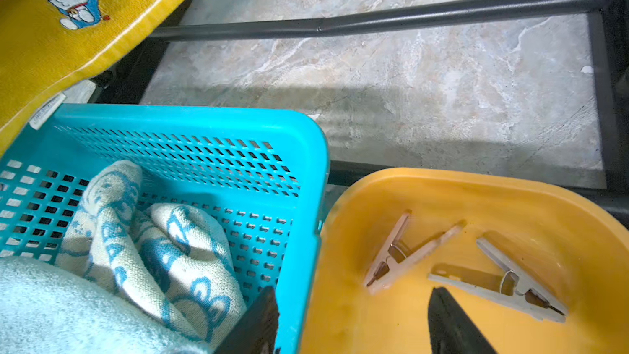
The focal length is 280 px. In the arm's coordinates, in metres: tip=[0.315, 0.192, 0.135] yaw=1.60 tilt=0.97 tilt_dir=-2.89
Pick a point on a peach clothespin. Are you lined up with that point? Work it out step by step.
Peach clothespin: pixel (388, 268)
Spot straight below the gripper: (405, 301)
Offset right in the picture ≈ -0.009 m
Offset up in the picture ≈ 0.020 m
Picture right, in the arm's axes = (cos(yaw), sin(yaw)) = (cos(1.60), sin(1.60)) = (-0.029, 1.000)
Picture up, in the arm's axes = (-sin(yaw), cos(yaw)) = (-1.000, -0.029)
Move = offset right × picture right + offset up × picture up = -0.009 × (-0.029, 1.000) + 0.020 × (-1.000, -0.029) = (-0.020, -0.010) m
New position = tip + move = (0.315, 0.192) + (-0.020, -0.010) = (0.295, 0.182) m
Length of the move = √((-0.020)² + (-0.010)²) = 0.022 m
Lined up (within 0.02 m)? 0.022 ≥ 0.02, so no
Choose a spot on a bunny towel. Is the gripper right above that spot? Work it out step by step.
Bunny towel: pixel (155, 254)
Spot straight below the gripper: (405, 301)
Offset right in the picture ≈ -0.200 m
Offset up in the picture ≈ 0.031 m
Picture right, in the arm's axes = (cos(yaw), sin(yaw)) = (cos(1.60), sin(1.60)) = (-0.029, 1.000)
Picture up, in the arm's axes = (-sin(yaw), cos(yaw)) = (-1.000, -0.029)
Move = offset right × picture right + offset up × picture up = -0.200 × (-0.029, 1.000) + 0.031 × (-1.000, -0.029) = (-0.025, -0.201) m
New position = tip + move = (0.315, 0.192) + (-0.025, -0.201) = (0.290, -0.009) m
Length of the move = √((-0.025)² + (-0.201)²) = 0.203 m
Lined up (within 0.02 m)? 0.203 ≥ 0.02, so no
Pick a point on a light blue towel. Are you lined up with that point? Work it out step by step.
Light blue towel: pixel (38, 335)
Spot straight below the gripper: (405, 301)
Offset right in the picture ≈ -0.260 m
Offset up in the picture ≈ -0.022 m
Picture right, in the arm's axes = (cos(yaw), sin(yaw)) = (cos(1.60), sin(1.60)) = (-0.029, 1.000)
Picture up, in the arm's axes = (-sin(yaw), cos(yaw)) = (-1.000, -0.029)
Move = offset right × picture right + offset up × picture up = -0.260 × (-0.029, 1.000) + (-0.022) × (-1.000, -0.029) = (0.030, -0.259) m
New position = tip + move = (0.315, 0.192) + (0.030, -0.259) = (0.345, -0.067) m
Length of the move = √(0.030² + (-0.259)²) = 0.261 m
Lined up (within 0.02 m)? 0.261 ≥ 0.02, so no
